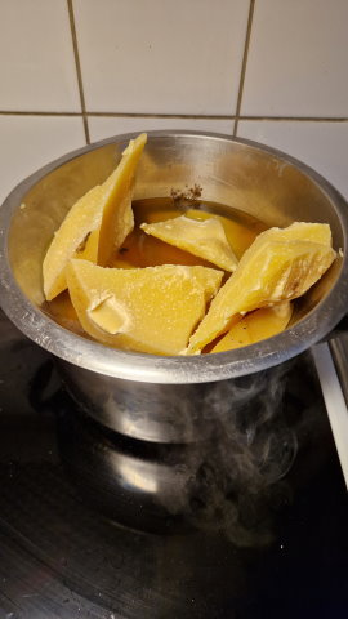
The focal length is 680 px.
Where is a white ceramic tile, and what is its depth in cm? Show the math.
Location: (152, 124)
Opposite edges: (89, 127), (233, 124)
Apparent span = sqrt((233 - 89)**2 + (127 - 124)**2) = 144 px
Real span ~ 14.5 cm
Depth = focal length * real span / apparent span = 680 * 14.5 / 144 = 68.5 cm
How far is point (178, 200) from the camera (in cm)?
70.8
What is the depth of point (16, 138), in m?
0.692
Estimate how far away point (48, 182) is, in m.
0.623
